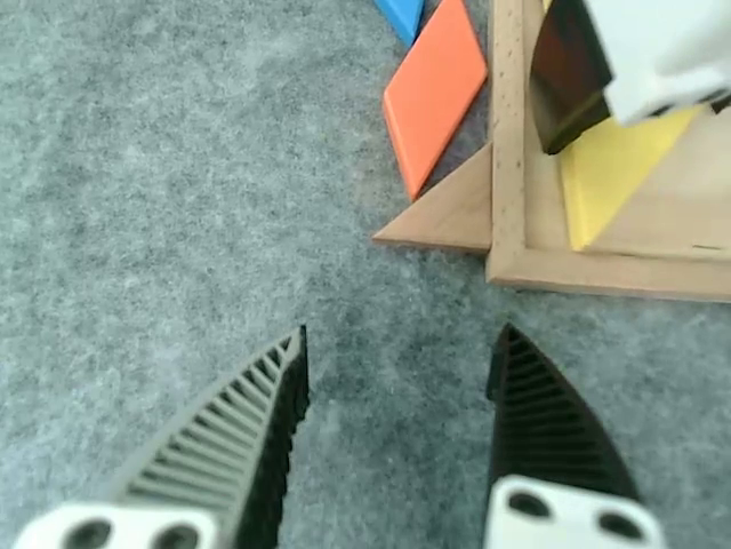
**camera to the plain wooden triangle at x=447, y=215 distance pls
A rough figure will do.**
Around 0.14 m

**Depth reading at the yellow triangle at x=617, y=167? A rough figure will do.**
Around 0.12 m

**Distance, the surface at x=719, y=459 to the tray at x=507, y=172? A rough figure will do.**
Around 0.09 m

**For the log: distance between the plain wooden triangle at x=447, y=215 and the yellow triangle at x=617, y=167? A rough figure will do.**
Around 0.04 m

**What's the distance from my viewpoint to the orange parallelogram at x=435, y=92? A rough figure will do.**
Around 0.15 m

